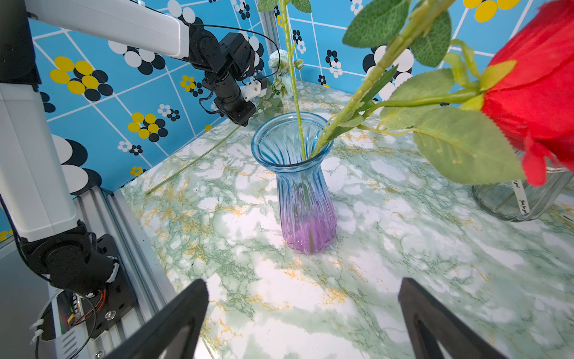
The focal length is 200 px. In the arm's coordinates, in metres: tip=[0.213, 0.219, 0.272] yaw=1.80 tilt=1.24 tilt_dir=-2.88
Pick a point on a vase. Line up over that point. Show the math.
Vase: pixel (305, 193)
Spot straight below the gripper: (318, 352)
Offset right in the image ≈ -0.002 m
Offset up in the image ≈ 0.140 m
Image right, in the arm's axes = (cos(yaw), sin(yaw)) = (cos(1.80), sin(1.80)) = (-0.227, 0.974)
Image up, in the arm's axes = (-sin(yaw), cos(yaw)) = (-0.974, -0.227)
Move = offset right * image right + offset up * image up = -0.002 * (-0.227, 0.974) + 0.140 * (-0.974, -0.227) = (-0.136, -0.034) m
Target = tip + move = (0.213, 0.219) + (-0.136, -0.034) = (0.077, 0.185) m
Distance to move = sqrt((-0.136)^2 + (-0.034)^2) = 0.140 m
Lined up to begin with (within 0.02 m)? 0.140 >= 0.02, so no
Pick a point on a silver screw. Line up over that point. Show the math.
Silver screw: pixel (108, 315)
Spot straight below the gripper: (318, 352)
Offset right in the image ≈ -0.348 m
Offset up in the image ≈ 0.045 m
Image right, in the arm's axes = (cos(yaw), sin(yaw)) = (cos(1.80), sin(1.80)) = (-0.227, 0.974)
Image up, in the arm's axes = (-sin(yaw), cos(yaw)) = (-0.974, -0.227)
Move = offset right * image right + offset up * image up = -0.348 * (-0.227, 0.974) + 0.045 * (-0.974, -0.227) = (0.035, -0.349) m
Target = tip + move = (0.213, 0.219) + (0.035, -0.349) = (0.248, -0.130) m
Distance to move = sqrt(0.035^2 + (-0.349)^2) = 0.351 m
Lined up to begin with (within 0.02 m)? 0.351 >= 0.02, so no
